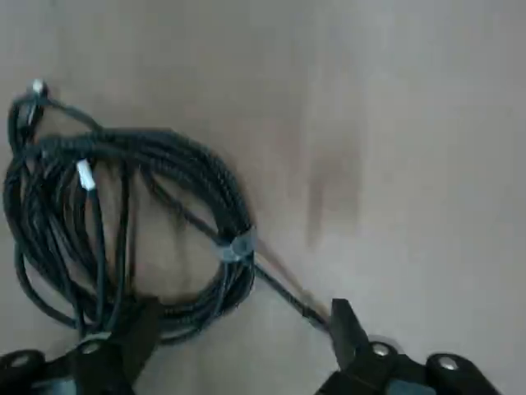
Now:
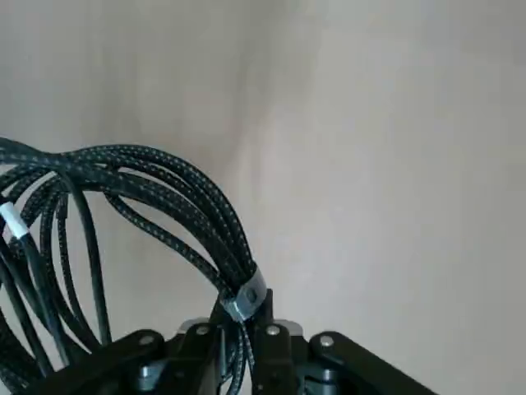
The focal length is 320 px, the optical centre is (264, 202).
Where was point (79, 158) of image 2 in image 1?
moved
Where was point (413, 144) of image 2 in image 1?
out of view
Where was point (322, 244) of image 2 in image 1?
out of view
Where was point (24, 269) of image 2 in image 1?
moved
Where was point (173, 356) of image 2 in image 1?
on the gripper
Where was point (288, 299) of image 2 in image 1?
out of view
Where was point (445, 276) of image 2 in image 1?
out of view
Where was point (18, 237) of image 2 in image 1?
moved
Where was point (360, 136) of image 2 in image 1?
[486, 235]
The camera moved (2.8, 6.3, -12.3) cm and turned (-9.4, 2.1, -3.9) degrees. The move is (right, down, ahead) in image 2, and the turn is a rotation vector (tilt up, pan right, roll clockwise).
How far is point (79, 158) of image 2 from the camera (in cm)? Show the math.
Same point in image 1: it moved, so can't triangulate
Depth ≈ 12.8 cm
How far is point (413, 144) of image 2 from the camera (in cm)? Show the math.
Same point in image 1: out of view, so can't triangulate
Depth ≈ 31.4 cm
